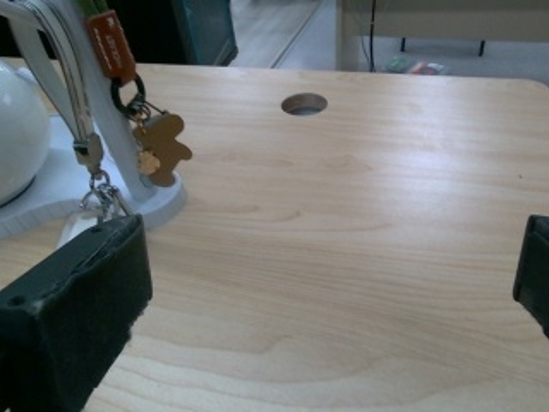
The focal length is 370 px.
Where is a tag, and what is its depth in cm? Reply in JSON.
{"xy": [108, 40], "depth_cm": 20.7}
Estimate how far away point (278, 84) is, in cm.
43.6
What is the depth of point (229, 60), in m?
2.05
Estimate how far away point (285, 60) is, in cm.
209.6
